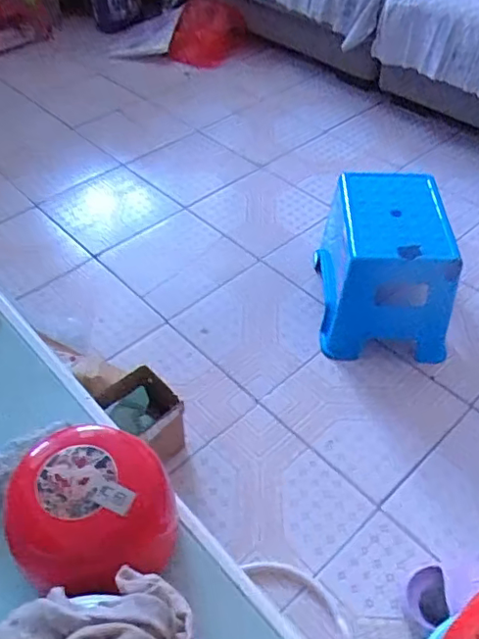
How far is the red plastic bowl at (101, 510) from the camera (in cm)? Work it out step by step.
Opposite edges: (2, 509), (176, 509)
Actual size: about 14.6 cm
Size in pixels = 176 - 2 = 174 px
Focal length: about 560 px
Distance from the camera = focal length * actual size / size in pixels = 560 * 14.6 / 174 = 47.0 cm
